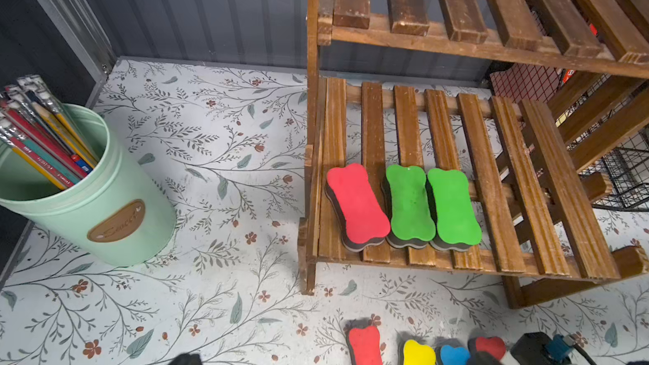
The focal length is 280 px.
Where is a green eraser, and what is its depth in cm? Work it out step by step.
Pixel: (453, 209)
Edge pixels: (452, 170), (457, 249)
Size in the image = sqrt((457 - 452)**2 + (249 - 170)**2) = 79 px
Physical size ~ 7.1 cm
Distance = focal length * physical size / size in the image = 280 * 7.1 / 79 = 25.2 cm
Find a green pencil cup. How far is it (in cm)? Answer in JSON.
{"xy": [113, 214], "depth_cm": 28.1}
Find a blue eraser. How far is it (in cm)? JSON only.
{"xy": [455, 356], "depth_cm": 33.0}
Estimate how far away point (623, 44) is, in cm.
19.7
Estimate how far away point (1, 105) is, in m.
0.23
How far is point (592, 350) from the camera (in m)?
0.37
